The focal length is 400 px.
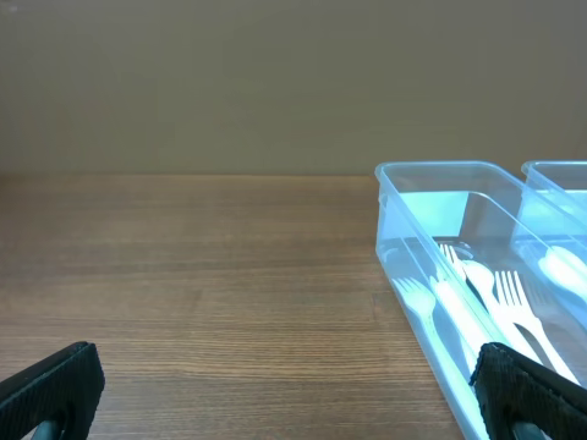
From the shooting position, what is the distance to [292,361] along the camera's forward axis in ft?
1.022

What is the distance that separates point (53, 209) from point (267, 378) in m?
0.394

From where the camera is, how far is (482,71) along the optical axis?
55.3 centimetres

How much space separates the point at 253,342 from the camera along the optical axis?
327 millimetres

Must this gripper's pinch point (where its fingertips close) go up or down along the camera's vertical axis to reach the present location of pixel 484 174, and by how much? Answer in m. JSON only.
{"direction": "up", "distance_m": 0.081}

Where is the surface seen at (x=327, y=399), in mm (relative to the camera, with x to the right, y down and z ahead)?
(24, 128, 283)

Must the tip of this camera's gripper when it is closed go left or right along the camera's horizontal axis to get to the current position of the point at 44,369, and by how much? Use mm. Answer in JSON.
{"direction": "left", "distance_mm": 47}

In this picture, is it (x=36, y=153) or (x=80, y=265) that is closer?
(x=80, y=265)

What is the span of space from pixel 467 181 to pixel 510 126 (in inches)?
9.76

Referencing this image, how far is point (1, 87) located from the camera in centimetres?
55.8

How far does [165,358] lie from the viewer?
31.0 cm

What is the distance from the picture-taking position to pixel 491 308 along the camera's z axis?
0.367 metres

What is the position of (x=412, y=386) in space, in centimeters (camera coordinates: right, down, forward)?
(8.8, 12.4, 29.2)

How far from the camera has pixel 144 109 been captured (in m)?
0.576

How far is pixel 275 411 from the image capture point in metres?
0.273

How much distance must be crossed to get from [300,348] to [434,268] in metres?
0.126

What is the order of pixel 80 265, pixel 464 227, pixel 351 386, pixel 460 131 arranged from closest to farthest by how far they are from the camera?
pixel 351 386 → pixel 80 265 → pixel 464 227 → pixel 460 131

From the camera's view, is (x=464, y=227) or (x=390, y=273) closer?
(x=390, y=273)

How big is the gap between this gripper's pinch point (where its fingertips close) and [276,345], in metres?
0.240

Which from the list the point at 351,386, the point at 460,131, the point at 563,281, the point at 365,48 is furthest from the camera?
the point at 460,131

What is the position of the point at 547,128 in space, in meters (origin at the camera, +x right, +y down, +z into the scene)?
(0.384, -0.138, 0.598)

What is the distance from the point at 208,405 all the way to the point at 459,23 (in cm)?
53.7

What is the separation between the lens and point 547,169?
41.2 cm

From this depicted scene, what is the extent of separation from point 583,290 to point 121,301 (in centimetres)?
42.5

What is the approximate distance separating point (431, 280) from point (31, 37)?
0.585m

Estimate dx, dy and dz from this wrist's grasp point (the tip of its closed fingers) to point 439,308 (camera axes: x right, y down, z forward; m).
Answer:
(0.103, 0.028, 0.181)

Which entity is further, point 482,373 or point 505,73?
point 505,73
